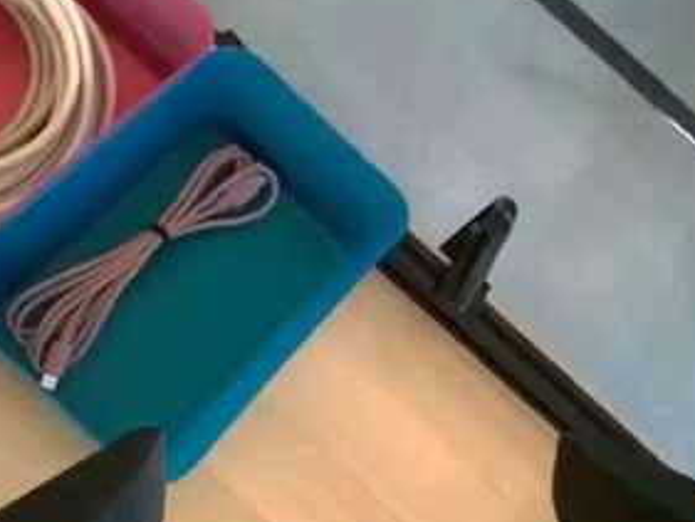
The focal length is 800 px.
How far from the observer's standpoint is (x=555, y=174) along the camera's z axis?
162.0 cm

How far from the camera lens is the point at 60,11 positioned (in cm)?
37.1

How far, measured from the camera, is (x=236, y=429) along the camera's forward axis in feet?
1.293

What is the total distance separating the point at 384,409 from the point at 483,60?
4.402 feet

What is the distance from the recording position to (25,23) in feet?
1.374

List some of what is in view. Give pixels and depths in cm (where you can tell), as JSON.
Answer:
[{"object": "blue bin", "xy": [347, 199], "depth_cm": 41.0}, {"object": "mauve cable", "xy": [134, 258]}]

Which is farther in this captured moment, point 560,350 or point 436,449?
point 560,350

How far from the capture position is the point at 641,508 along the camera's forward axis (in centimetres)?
8.5

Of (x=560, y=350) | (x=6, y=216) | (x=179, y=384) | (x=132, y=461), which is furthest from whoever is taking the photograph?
(x=560, y=350)

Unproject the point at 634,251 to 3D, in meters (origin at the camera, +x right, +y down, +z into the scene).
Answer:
(0.562, -0.016, 1.625)

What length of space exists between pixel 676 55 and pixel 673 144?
9.14 inches

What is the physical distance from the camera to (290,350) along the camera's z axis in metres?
0.358

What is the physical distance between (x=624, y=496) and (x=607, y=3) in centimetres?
192.1

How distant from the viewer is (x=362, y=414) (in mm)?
420

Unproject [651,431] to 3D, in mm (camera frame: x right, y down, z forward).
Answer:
(559, 317, 1496)

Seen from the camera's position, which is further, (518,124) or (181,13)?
(518,124)

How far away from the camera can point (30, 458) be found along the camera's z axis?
1.165 ft

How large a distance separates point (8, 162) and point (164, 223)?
8.1cm
